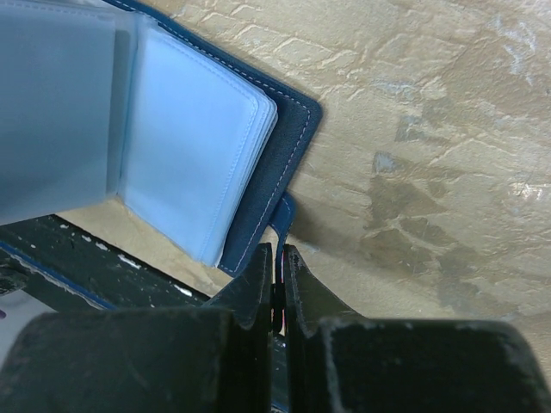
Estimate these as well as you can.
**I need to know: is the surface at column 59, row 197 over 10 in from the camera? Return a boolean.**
False

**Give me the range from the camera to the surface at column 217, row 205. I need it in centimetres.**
About 15.1 cm

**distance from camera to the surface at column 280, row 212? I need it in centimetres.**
About 15.3 cm

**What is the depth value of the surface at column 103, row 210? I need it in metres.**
About 0.210 m

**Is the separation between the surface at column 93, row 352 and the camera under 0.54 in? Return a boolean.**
False

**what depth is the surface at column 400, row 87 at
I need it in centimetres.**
About 11.2 cm

